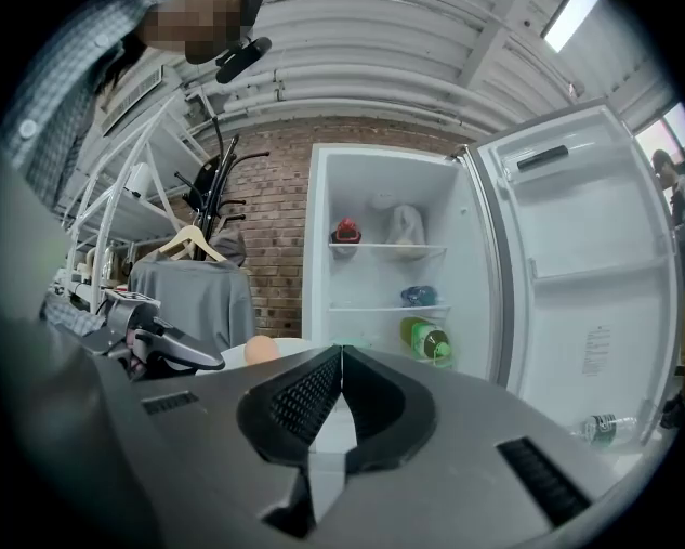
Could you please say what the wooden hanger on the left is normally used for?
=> It is normally used for hanging up clothes.
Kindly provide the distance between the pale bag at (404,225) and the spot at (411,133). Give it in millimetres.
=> Roughly 1145mm in a straight line.
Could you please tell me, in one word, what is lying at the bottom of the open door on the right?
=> Bottle
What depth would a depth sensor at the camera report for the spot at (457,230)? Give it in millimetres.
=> 448mm from the camera.
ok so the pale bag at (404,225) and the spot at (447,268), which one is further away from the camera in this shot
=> Looks like the pale bag at (404,225).
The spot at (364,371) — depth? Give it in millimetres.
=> 85mm from the camera.
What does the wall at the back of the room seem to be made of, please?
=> The wall seems to be made of brick.
